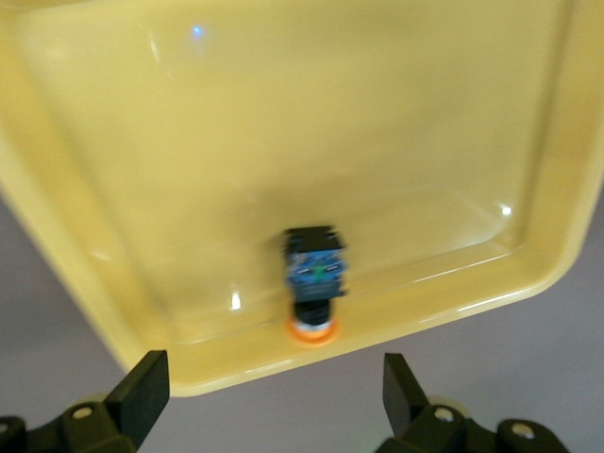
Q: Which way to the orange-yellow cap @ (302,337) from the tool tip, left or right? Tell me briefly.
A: Right!
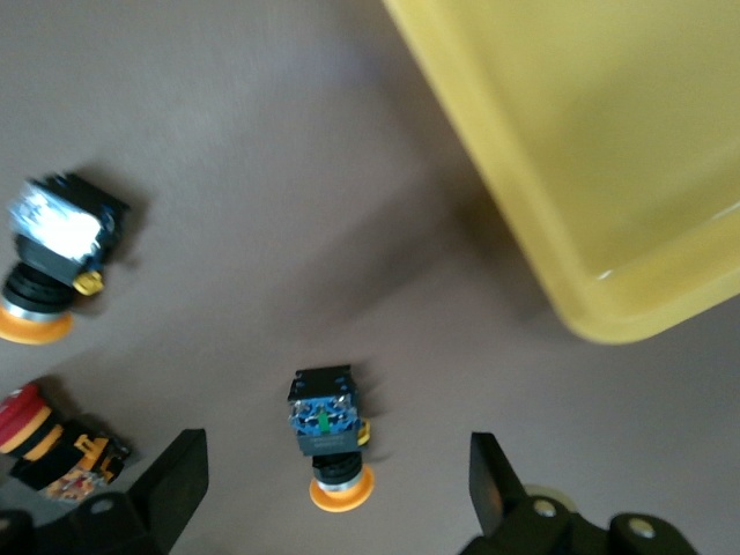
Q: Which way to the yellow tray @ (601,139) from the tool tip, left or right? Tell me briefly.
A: Right!
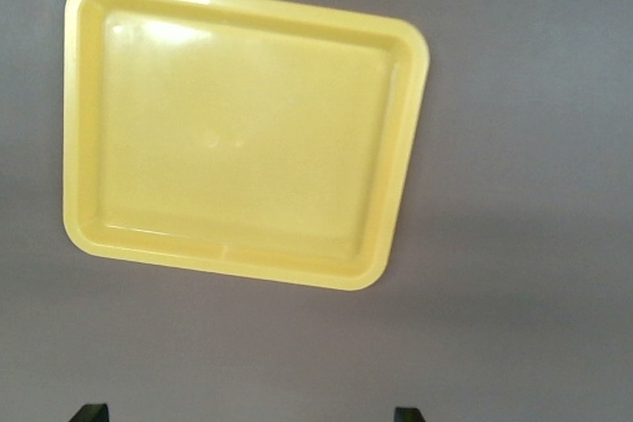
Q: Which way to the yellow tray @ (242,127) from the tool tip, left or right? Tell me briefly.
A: Left!
